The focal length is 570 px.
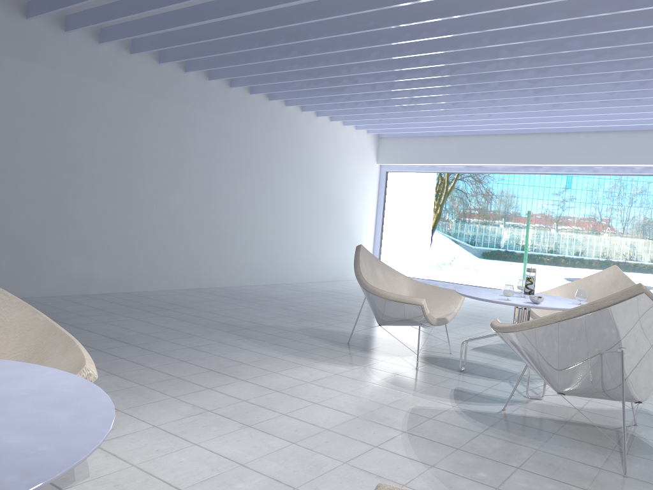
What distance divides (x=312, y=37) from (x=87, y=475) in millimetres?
3959

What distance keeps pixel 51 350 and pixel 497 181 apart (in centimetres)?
960

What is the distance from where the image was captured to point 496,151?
854 cm

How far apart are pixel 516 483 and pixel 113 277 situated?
4.79 meters

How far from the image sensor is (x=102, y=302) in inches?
206

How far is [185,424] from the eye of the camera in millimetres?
2378

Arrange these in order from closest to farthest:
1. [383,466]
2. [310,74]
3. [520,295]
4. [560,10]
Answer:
[383,466] → [520,295] → [560,10] → [310,74]

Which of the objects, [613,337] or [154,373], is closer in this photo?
[613,337]

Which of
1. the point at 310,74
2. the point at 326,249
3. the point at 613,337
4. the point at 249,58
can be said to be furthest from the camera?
the point at 326,249

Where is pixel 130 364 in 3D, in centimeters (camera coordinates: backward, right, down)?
(-322, -112, 68)

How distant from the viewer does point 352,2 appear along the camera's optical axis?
4.17m

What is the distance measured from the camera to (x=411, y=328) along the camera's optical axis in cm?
517

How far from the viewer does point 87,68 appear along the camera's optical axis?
17.8 feet

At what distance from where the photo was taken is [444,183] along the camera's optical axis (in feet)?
35.9

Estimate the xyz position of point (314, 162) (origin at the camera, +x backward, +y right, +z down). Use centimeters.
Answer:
(-839, -17, -122)

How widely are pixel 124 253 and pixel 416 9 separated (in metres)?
3.75

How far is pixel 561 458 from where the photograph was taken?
235cm

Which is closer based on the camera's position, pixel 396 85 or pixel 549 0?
pixel 549 0

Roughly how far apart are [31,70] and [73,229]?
147cm

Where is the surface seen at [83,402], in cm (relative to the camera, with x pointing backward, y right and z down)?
(-101, -43, 28)

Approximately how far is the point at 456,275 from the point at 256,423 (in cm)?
876

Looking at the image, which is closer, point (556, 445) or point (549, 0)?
point (556, 445)

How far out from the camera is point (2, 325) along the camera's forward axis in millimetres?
1777
